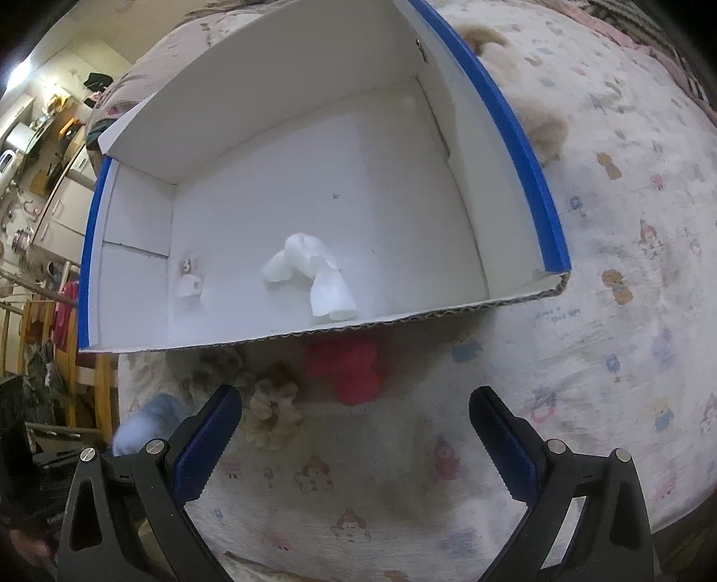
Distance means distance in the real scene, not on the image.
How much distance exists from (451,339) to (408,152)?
0.468ft

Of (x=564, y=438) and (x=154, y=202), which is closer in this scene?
(x=564, y=438)

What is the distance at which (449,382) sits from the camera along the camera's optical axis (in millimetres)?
160

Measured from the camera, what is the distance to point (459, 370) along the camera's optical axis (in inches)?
6.28

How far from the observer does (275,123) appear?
9.03 inches

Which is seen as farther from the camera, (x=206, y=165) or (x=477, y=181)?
(x=206, y=165)

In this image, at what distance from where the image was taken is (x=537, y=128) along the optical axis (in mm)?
134

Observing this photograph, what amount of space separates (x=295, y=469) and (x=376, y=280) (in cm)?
15.0

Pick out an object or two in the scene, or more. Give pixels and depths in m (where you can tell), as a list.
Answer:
- white patterned blanket [605, 313]
- beige fluffy toy [269, 412]: 0.171 m
- red plush toy [350, 365]: 0.161 m
- box [489, 156]: 0.083 m
- small white toy [191, 282]: 0.246 m

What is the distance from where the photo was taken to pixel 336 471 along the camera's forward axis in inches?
6.55

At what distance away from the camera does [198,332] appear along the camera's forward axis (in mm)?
244

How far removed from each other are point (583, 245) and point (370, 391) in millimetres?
181

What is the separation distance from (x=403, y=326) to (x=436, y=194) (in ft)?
0.315

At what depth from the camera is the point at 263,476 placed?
182mm

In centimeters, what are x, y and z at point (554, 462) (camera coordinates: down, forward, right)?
(4.3, 5.4, 5.6)

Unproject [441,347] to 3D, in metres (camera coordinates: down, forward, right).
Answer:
(0.023, 0.167, 0.054)

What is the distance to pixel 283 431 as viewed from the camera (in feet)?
0.594

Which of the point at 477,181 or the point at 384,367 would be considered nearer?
the point at 477,181
